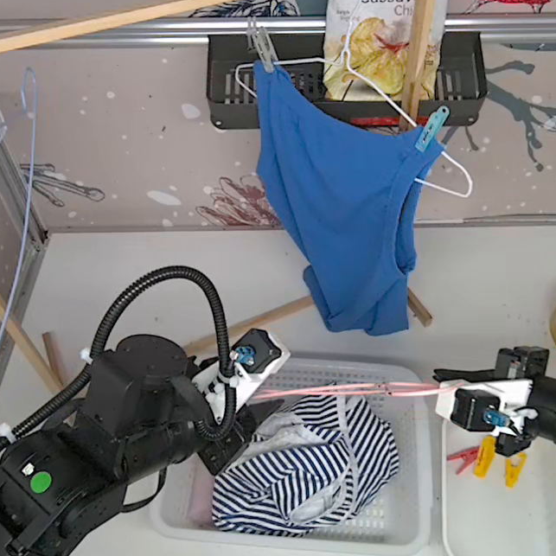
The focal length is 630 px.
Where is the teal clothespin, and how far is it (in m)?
(432, 125), 0.708 m
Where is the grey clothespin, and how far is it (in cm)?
(269, 57), 81.7 cm
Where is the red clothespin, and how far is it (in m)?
(466, 457), 0.918 m
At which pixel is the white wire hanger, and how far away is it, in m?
(239, 67), 0.878 m
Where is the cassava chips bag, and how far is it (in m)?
(372, 20), 0.871 m
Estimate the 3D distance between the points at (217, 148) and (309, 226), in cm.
31.2
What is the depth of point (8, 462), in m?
0.464
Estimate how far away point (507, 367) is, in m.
0.587
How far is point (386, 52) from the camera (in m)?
0.886
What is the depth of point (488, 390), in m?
0.547
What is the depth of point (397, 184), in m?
0.791
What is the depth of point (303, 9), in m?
0.976
